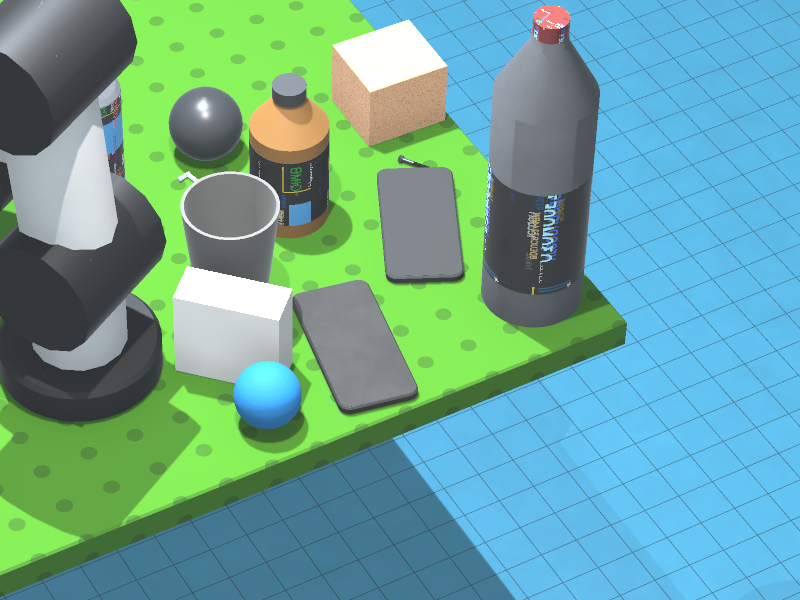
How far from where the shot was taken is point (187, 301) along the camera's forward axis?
8.725 feet

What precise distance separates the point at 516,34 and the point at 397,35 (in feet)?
4.459

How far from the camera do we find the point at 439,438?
3.763 meters

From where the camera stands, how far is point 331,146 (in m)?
2.927

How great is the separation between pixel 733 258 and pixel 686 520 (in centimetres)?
44.0

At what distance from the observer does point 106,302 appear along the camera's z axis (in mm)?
2598

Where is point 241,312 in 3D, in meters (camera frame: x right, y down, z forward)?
(-0.131, 0.010, 2.651)

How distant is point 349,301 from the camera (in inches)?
109.26

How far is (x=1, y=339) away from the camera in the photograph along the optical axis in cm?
269.6

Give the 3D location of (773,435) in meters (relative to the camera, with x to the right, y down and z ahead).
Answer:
(0.439, 0.159, 3.779)

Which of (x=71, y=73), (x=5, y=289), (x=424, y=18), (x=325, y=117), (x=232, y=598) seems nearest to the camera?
(x=71, y=73)

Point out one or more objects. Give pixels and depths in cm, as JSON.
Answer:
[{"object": "ball", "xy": [205, 123], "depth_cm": 286.1}, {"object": "cup", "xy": [231, 224], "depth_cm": 276.4}]

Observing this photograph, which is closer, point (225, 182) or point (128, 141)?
point (225, 182)

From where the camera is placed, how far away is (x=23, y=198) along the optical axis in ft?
8.373

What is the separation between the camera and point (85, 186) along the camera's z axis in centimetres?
254.2

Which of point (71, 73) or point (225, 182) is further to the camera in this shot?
point (225, 182)

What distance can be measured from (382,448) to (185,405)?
1.069 metres

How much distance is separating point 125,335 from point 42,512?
0.175 metres
